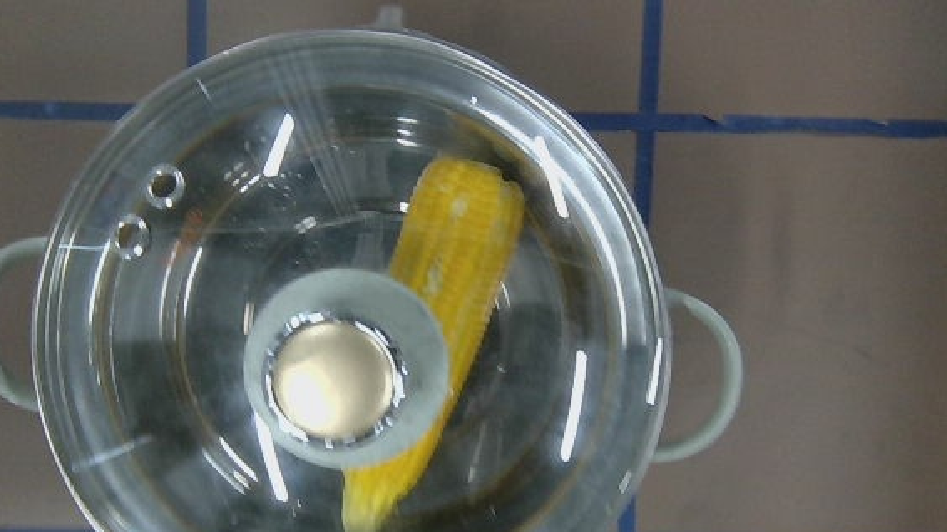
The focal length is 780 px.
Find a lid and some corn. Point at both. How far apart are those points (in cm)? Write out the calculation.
Lid: pixel (353, 352), depth ≈ 26.3 cm
Corn: pixel (457, 243), depth ≈ 34.6 cm
Difference across the image ≈ 6.0 cm
Depth difference = 34.6 - 26.3 = 8.3 cm
Distance = √(difference across the image² + depth difference²) = √(6.0² + 8.3²) = 10.2 cm
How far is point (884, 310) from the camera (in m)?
0.457
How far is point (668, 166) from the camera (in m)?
0.443
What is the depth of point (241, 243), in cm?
38.6
